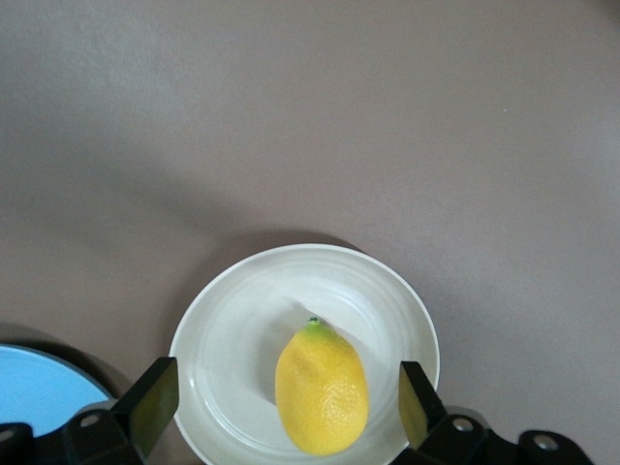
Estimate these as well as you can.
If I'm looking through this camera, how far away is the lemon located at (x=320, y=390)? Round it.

24 centimeters or so.

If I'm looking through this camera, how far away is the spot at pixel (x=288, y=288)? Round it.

27 centimeters or so.

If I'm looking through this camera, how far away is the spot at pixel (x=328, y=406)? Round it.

23 centimeters or so.

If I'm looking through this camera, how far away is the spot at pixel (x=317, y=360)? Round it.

24 centimeters or so.

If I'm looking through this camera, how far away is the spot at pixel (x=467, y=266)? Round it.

30 centimeters or so.

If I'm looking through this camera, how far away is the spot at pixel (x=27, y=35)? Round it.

24 centimeters or so.

